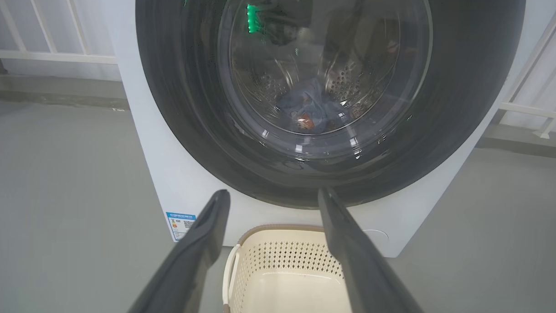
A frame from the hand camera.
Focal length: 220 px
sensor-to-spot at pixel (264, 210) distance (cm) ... 44.9
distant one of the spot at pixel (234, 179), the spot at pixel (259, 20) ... spot at pixel (234, 179)
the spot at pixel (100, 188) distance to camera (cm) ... 66.2
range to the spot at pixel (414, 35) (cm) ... 26.2
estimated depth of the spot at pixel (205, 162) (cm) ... 34.6
